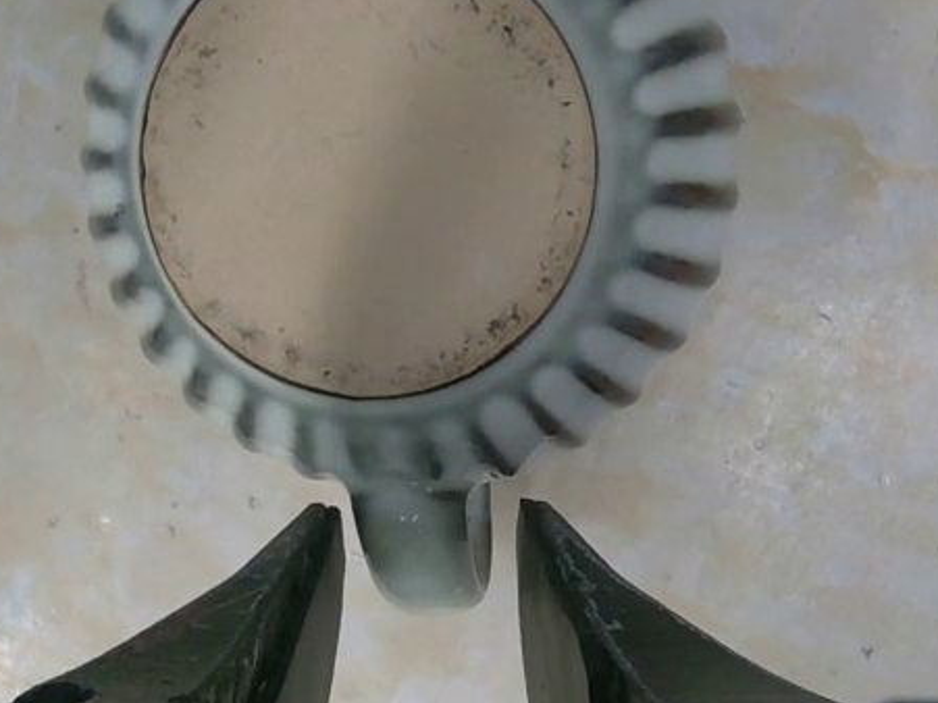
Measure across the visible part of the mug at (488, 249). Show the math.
Real size ~ 8.3 cm
Edge pixels: (102, 249), (720, 249)
Apparent size = 720 - 102 = 618 px
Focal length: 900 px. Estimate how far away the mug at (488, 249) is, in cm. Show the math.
Depth = focal length * real size / apparent size = 900 * 8.3 / 618 = 12.1 cm
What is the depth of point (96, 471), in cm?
21.5
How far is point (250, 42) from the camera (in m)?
0.110
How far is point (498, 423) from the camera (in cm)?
12.3
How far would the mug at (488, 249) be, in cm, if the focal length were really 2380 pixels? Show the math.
Depth = focal length * real size / apparent size = 2380 * 8.3 / 618 = 32.0 cm
